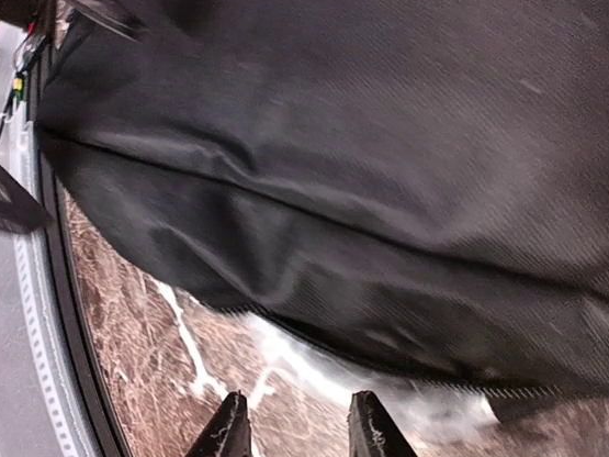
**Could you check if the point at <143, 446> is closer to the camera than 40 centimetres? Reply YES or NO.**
YES.

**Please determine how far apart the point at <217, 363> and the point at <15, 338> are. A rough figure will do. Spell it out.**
Thirty centimetres.

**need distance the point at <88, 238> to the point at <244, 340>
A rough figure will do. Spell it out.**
Fifteen centimetres.

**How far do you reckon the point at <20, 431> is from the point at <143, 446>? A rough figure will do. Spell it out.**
Twenty-eight centimetres.

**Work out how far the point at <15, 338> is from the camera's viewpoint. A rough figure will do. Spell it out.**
Thirty-one centimetres.

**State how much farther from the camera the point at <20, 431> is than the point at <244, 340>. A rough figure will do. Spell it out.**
Fifteen centimetres.

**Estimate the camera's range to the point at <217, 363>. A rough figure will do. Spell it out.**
Seventeen centimetres.

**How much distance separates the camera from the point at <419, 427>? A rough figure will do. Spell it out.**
Twelve centimetres.

